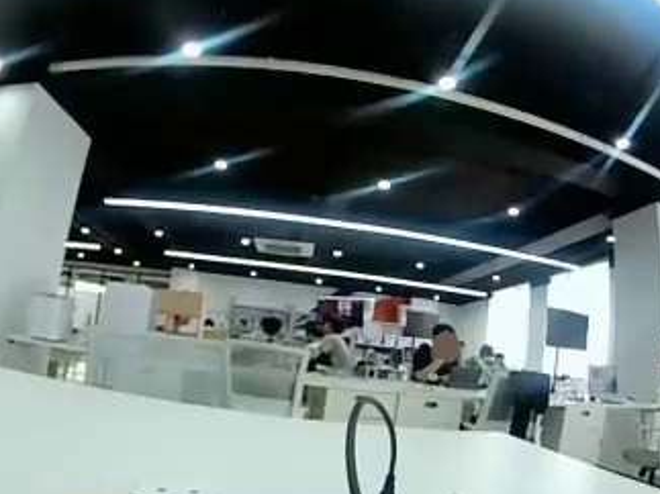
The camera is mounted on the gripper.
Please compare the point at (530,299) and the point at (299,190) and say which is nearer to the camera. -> the point at (299,190)
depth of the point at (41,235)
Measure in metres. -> about 2.69 metres
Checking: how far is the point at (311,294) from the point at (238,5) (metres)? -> about 3.68 metres
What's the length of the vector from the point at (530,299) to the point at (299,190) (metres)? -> about 3.81 metres
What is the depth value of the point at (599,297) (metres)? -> about 5.25 metres
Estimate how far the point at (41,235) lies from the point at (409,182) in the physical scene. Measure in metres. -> about 3.60 metres
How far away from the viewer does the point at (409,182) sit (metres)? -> about 4.64 metres
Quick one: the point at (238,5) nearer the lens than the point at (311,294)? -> yes
